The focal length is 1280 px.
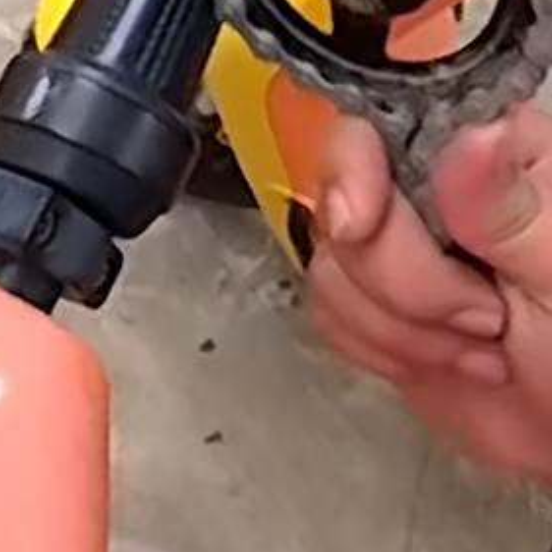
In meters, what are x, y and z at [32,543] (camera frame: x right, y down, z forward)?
(-0.054, 0.059, 0.289)

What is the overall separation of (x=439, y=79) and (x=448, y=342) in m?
0.075

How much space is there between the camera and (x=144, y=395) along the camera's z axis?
56.52 inches

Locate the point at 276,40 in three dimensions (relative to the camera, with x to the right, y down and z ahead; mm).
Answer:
(0, -58, 316)

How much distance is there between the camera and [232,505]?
137.9cm

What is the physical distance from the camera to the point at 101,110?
11.67 inches

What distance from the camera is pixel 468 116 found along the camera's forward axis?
11.68 inches

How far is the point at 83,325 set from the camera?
1.487 metres

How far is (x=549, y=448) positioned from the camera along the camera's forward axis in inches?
14.25

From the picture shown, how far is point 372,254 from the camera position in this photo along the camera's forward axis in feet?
1.068

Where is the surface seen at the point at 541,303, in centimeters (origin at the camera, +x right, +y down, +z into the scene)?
(6.3, 0.6, 32.3)

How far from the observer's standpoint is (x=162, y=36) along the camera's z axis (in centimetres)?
31.1

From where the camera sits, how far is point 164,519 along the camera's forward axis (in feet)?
4.503
